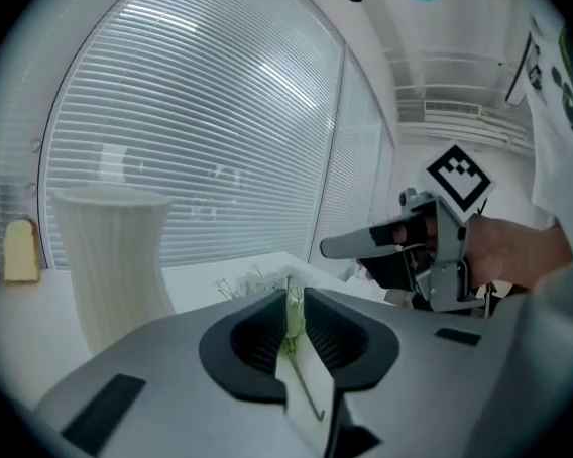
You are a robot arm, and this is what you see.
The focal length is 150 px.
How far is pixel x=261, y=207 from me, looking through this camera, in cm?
58.5 cm
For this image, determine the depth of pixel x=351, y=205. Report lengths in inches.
45.5 in
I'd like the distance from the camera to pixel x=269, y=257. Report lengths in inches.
25.0 in
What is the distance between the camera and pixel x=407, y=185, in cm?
219.4 cm
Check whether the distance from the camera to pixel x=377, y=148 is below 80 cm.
No
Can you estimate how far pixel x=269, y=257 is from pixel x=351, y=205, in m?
0.851 m
